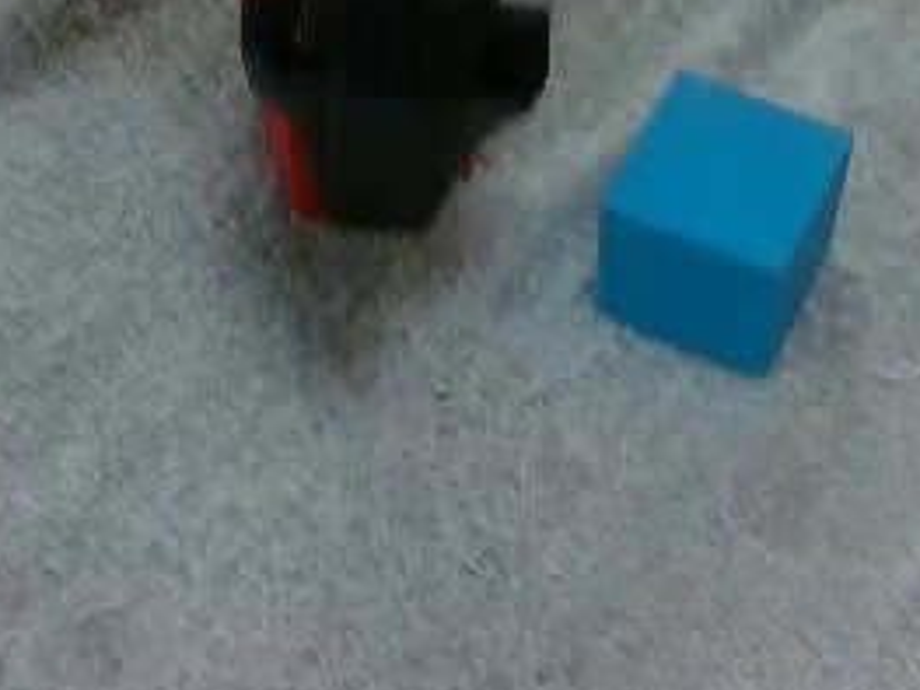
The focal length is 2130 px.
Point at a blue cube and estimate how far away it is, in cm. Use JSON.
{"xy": [722, 201], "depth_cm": 43.2}
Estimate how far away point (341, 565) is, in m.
0.425
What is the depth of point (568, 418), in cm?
44.9
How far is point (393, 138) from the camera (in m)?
0.399
